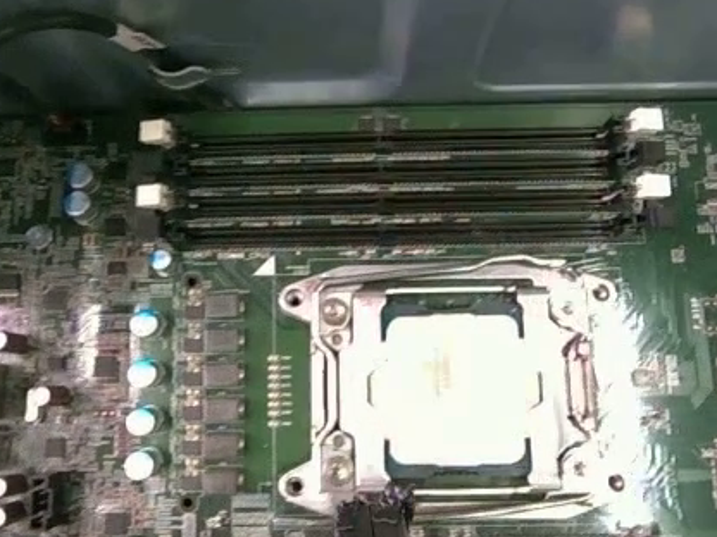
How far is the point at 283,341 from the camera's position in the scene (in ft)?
0.69

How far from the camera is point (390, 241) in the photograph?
21.5 cm

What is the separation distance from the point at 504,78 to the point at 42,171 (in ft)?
0.50

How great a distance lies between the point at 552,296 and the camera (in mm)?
209

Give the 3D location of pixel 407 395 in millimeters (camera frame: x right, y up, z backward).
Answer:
(14, -37, -201)

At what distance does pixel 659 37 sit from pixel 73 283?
0.19 m

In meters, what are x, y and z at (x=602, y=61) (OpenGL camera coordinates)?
(0.072, 0.061, -0.202)

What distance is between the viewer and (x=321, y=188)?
0.22 m

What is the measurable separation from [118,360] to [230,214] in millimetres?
57

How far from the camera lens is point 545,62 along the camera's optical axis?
0.664ft

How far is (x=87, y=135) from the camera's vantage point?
0.726ft

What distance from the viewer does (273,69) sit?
0.21 meters

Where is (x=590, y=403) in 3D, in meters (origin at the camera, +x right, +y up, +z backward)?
(0.068, -0.040, -0.204)

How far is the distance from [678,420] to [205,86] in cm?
17.7

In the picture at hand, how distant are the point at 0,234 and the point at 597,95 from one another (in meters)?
0.20

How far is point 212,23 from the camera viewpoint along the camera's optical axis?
179 mm

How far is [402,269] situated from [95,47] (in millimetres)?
108

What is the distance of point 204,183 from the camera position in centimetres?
21.4
